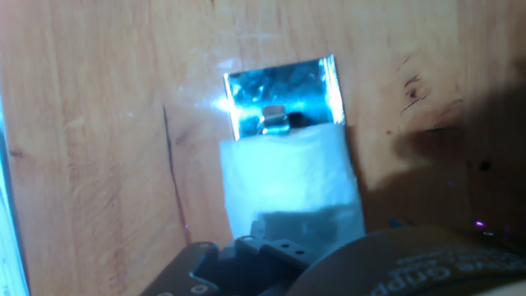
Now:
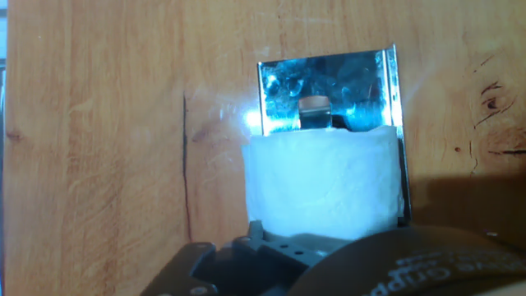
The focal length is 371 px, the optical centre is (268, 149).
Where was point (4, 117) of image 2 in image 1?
[5, 138]
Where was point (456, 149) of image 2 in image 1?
[388, 132]
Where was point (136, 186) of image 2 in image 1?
[132, 186]
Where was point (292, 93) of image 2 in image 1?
[255, 98]
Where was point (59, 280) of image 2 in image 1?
[76, 270]
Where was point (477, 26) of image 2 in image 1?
[398, 32]
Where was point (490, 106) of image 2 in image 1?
[412, 96]
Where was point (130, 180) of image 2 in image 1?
[126, 181]
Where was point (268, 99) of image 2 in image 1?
[236, 104]
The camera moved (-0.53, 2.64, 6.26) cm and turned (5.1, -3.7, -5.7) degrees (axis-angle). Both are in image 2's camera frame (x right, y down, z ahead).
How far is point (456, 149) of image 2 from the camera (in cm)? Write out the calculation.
In image 1: (388, 132)
Lens distortion: small
Corrected for the turn = (388, 132) rotated by (-5.1, 3.7, 5.7) degrees = (415, 179)
Parallax in x = 415 - 456 = -41 px
Pixels from centre = 415 - 268 = 147 px
Depth = (focal length · move right - pixels from centre · move ahead) / parallax = (371 · (-0.53) - 147 · 6.26) / (-41) = (-196.63 - 920.22) / (-41) = -1116.85 / (-41) = 27.2 cm
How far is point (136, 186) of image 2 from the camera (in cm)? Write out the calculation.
In image 1: (132, 186)
Lens distortion: small
Corrected for the turn = (132, 186) rotated by (-5.1, 3.7, 5.7) degrees = (153, 206)
Parallax in y = 206 - 186 = 20 px
Pixels from centre = 206 - 149 = 57 px
Depth = (focal length · move down - pixels from centre · move ahead) / parallax = (371 · 2.64 - 57 · 6.26) / 20 = (979.44 - 356.82) / 20 = 622.62 / 20 = 31.1 cm
